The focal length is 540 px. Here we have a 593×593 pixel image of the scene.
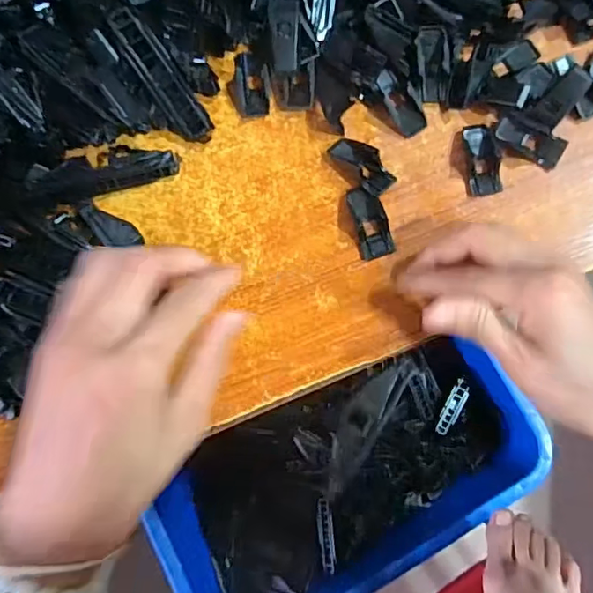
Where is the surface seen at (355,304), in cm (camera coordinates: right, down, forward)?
(3.4, 0.4, 30.3)

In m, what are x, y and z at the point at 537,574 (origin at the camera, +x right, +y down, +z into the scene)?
(0.202, 0.231, 0.450)

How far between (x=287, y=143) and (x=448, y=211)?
103 millimetres

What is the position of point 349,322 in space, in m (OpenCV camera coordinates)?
(0.031, 0.014, 0.303)

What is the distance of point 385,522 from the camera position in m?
0.631

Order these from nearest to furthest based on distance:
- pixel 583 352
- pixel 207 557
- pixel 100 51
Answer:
pixel 583 352
pixel 100 51
pixel 207 557

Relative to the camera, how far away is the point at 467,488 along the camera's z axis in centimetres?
63.2

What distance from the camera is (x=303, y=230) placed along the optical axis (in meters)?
0.311

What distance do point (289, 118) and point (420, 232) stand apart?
0.340ft

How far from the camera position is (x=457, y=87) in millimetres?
300

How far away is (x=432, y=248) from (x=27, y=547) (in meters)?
0.212

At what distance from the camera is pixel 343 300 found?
30.5 centimetres

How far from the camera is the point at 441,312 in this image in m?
0.240

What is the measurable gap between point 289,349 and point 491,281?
0.120 m

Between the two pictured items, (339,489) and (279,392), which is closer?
(279,392)

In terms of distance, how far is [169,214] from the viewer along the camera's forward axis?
1.047 feet

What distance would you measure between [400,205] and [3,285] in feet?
0.685

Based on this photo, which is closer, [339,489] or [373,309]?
[373,309]

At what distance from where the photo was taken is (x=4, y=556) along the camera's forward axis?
225mm

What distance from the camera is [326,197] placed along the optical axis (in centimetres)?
31.1

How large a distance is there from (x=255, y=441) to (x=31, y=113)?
480 mm

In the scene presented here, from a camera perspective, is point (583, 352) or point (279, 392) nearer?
point (583, 352)

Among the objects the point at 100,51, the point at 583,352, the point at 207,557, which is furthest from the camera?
the point at 207,557
